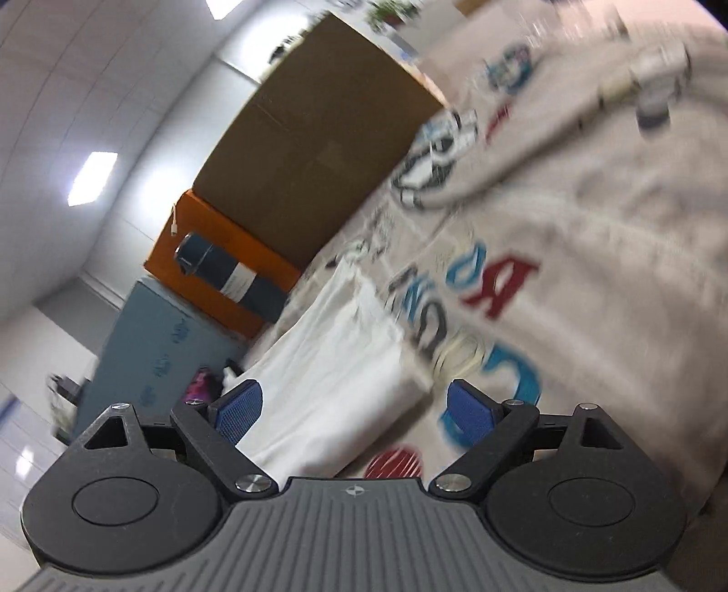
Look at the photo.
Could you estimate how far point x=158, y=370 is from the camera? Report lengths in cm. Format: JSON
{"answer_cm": 60.4}
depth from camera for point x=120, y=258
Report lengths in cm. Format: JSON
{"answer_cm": 361.2}
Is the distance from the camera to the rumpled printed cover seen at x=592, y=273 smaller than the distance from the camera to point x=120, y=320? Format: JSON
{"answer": true}
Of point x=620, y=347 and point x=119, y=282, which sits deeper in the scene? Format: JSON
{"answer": "point x=119, y=282"}
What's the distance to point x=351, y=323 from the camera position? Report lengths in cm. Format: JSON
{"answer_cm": 31.4}
